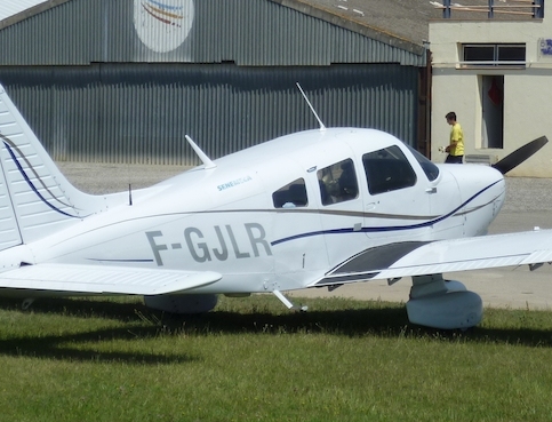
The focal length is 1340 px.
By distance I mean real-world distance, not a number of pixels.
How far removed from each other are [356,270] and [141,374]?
275 cm

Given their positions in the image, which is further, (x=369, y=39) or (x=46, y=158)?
(x=369, y=39)

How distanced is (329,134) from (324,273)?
143 centimetres

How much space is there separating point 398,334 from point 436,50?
25.1 m

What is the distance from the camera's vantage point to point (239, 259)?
12.2 meters

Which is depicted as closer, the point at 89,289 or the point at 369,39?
the point at 89,289

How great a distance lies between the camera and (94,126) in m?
43.8

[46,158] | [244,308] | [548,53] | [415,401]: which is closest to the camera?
[415,401]

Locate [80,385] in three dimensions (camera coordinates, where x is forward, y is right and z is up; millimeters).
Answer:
(9978, -1418, -1267)

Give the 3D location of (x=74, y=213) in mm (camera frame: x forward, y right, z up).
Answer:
(11761, -1737, -15)

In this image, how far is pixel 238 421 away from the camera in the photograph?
896 centimetres

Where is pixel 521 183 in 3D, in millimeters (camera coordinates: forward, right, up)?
(33810, 6223, 687)

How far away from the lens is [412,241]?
1326cm

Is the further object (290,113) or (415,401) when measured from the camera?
(290,113)

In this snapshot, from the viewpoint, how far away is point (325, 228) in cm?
1260

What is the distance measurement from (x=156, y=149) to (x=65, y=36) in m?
5.17

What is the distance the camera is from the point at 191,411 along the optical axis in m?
9.22

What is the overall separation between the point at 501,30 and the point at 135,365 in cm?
2707

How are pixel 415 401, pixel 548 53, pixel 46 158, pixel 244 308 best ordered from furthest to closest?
pixel 548 53, pixel 244 308, pixel 46 158, pixel 415 401

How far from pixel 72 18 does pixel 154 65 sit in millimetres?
3475

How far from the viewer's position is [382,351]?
1165 centimetres

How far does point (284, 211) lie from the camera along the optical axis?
12.3m

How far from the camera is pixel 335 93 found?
3901 centimetres
